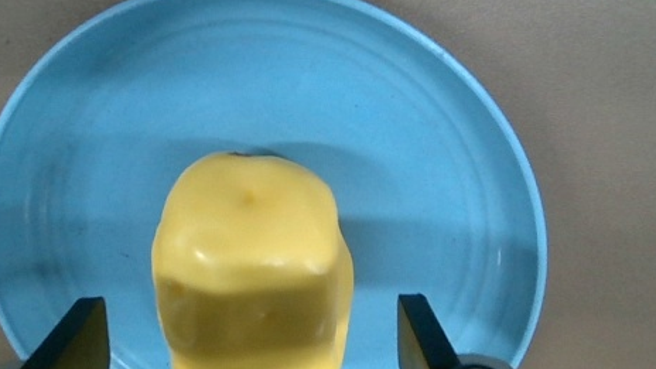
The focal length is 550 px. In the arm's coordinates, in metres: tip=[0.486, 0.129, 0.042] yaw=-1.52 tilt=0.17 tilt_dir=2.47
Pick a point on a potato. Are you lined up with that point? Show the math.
Potato: pixel (252, 293)
Where the gripper would land: (254, 322)
Gap right in the image ~ 0.001 m
Gap up in the image ~ 0.012 m
Image right, in the arm's axes = (cos(yaw), sin(yaw)) = (cos(-1.52), sin(-1.52)) = (0.051, -0.999)
Image up, in the arm's axes = (-sin(yaw), cos(yaw)) = (0.999, 0.051)
Move = gap right * image right + gap up * image up = 0.001 * (0.051, -0.999) + 0.012 * (0.999, 0.051) = (0.012, 0.000) m
New position = tip + move = (0.486, 0.129) + (0.012, 0.000) = (0.498, 0.129) m
Length of the move = sqrt(0.012**2 + 0.000**2) = 0.012 m
Lined up (within 0.02 m)? 0.012 < 0.02, so yes
